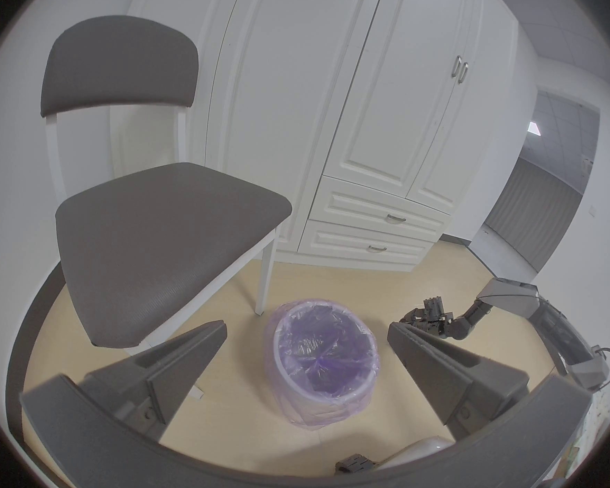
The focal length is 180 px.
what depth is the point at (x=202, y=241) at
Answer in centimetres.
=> About 20.9 centimetres.
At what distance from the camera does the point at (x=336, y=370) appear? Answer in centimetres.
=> About 37.0 centimetres.
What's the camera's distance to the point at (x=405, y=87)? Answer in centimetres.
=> About 42.6 centimetres.
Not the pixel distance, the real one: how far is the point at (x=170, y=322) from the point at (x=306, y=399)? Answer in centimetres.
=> About 25.2 centimetres.
